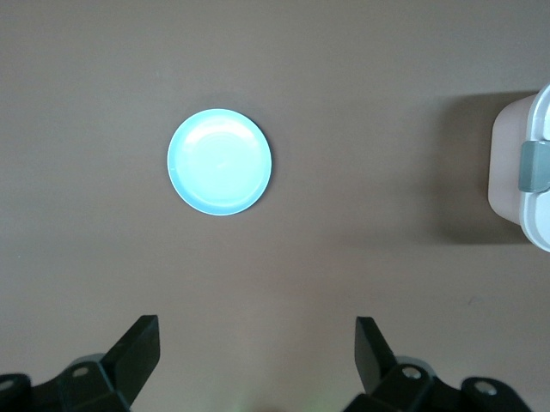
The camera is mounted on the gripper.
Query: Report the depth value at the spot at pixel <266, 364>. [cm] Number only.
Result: 66.7
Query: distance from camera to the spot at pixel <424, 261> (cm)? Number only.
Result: 60.5
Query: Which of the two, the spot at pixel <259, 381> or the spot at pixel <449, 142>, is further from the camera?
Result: spot at pixel <259, 381>
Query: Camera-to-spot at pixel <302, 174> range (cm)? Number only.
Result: 59.4
